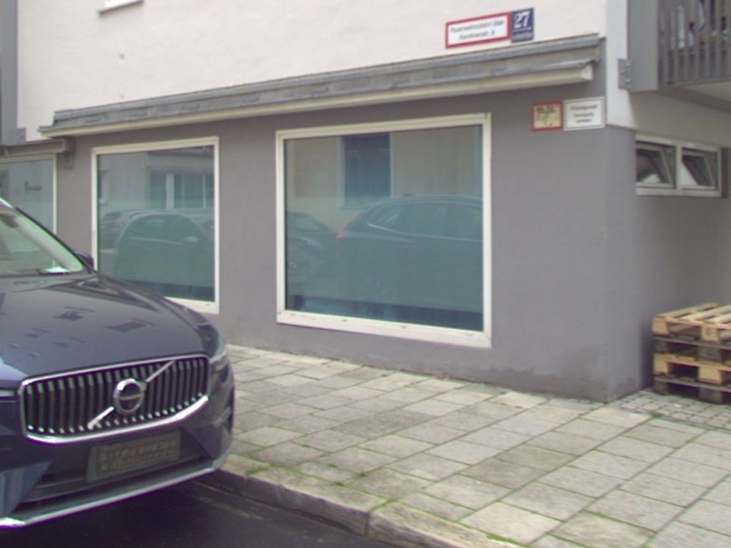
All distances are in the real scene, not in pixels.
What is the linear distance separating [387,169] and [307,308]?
4.97 feet

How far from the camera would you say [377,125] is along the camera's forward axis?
23.2 ft

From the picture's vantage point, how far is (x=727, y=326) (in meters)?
6.96

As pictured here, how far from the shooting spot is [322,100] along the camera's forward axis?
23.6ft

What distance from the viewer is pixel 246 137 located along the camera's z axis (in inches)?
320

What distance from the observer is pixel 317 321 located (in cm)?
761

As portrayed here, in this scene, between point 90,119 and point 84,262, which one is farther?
point 90,119

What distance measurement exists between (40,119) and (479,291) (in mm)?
6749

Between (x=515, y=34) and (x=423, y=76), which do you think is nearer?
(x=515, y=34)

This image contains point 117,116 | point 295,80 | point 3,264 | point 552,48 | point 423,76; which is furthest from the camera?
point 117,116

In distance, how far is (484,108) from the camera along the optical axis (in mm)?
6441

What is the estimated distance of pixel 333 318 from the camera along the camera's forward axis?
7466 mm

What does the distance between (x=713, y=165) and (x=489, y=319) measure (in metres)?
3.03

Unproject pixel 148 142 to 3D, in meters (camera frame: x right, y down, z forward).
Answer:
(-2.42, -1.42, 9.11)

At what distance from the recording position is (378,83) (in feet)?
22.7

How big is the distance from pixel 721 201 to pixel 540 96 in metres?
2.63

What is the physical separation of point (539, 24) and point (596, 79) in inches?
23.2

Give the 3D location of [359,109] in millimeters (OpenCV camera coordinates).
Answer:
(-49, -1396, 7176)

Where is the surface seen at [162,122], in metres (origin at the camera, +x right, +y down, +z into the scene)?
(-2.14, -1.55, 8.61)

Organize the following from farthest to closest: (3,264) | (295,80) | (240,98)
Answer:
(240,98) > (295,80) > (3,264)

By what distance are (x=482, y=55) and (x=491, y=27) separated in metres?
0.22

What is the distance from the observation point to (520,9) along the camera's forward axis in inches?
241

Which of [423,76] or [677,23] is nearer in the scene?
[677,23]
